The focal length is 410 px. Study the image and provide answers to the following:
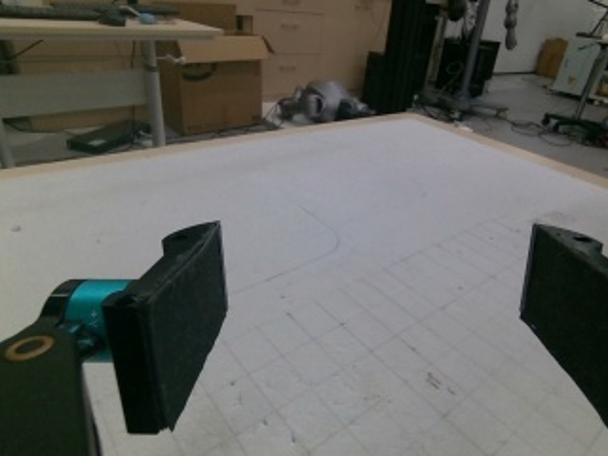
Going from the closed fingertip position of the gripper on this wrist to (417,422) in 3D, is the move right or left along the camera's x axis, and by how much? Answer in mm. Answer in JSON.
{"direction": "right", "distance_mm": 32}

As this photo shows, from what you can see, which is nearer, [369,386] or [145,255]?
[369,386]

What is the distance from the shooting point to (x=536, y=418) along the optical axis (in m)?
0.181

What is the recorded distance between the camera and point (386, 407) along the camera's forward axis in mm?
184

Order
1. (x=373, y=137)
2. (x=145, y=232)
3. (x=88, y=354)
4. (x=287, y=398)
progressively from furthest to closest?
(x=373, y=137) > (x=145, y=232) > (x=287, y=398) > (x=88, y=354)

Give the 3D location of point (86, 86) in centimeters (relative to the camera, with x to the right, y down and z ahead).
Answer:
(-86.7, -56.8, 171.1)

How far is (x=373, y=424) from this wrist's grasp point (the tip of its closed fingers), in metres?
0.102

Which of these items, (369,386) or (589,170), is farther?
(589,170)

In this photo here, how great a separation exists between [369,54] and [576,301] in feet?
11.309

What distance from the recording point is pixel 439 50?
3757 mm

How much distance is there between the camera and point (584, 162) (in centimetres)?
255.7

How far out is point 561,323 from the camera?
0.083 metres

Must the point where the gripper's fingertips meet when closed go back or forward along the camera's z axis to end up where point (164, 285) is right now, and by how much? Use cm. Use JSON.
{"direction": "back", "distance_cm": 3.9}

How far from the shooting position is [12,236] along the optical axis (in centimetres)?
28.7

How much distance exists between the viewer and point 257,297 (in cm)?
24.6

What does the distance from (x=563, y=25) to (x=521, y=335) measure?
6252mm

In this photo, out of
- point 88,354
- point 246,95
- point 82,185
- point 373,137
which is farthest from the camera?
point 246,95

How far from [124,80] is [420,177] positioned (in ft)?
5.634

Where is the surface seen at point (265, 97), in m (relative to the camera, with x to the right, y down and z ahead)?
(-0.272, -0.926, 2.959)

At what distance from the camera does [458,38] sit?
366.9 centimetres

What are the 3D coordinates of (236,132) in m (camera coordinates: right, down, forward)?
(-0.397, -0.572, 2.492)

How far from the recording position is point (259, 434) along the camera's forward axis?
0.171m

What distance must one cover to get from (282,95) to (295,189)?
9.276ft

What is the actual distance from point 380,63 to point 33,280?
10.618 feet

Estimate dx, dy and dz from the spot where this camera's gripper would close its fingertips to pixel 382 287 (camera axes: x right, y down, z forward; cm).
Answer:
(3.2, 3.0, 14.7)

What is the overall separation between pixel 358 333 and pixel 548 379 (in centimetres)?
10.0

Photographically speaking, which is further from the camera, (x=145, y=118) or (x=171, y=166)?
(x=145, y=118)
